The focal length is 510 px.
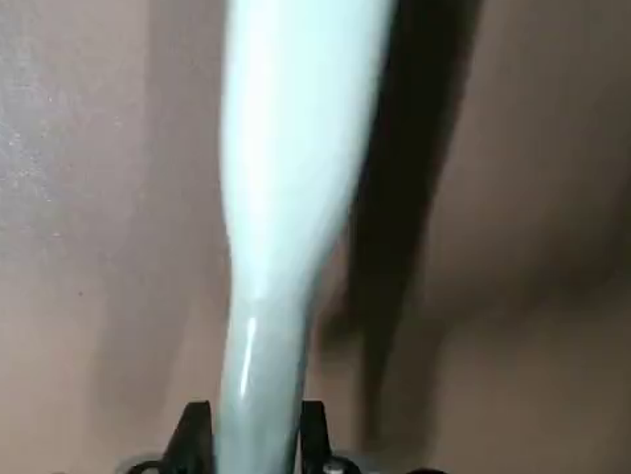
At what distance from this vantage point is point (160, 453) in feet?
0.711

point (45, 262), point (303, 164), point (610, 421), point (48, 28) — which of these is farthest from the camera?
point (610, 421)

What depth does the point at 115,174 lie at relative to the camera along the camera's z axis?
7.20 inches

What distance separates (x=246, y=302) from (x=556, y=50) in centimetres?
13.3

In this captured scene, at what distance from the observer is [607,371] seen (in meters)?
0.212

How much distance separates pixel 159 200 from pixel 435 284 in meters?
0.109

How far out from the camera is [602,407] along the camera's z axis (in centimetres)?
21.7

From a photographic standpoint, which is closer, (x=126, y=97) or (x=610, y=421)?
(x=126, y=97)

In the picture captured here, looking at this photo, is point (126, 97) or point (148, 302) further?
point (148, 302)

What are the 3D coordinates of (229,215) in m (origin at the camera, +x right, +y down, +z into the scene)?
(-0.025, -0.006, 0.145)

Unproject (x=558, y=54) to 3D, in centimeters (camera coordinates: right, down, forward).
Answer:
(8.2, -6.1, 17.7)

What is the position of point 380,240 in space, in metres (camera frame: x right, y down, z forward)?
(0.024, 0.001, 0.193)

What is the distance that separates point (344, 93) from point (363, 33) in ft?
0.052

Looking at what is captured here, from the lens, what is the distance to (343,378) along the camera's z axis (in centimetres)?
20.9

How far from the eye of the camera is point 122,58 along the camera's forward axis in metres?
0.172

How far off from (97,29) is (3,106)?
0.044 m

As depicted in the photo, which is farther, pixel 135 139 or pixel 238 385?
pixel 135 139

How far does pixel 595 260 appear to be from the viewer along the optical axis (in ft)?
0.650

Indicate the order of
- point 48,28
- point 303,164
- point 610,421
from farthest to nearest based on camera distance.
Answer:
1. point 610,421
2. point 48,28
3. point 303,164

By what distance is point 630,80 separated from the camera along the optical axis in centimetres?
18.0

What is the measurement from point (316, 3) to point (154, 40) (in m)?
0.070

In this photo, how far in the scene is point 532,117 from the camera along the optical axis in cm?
18.3
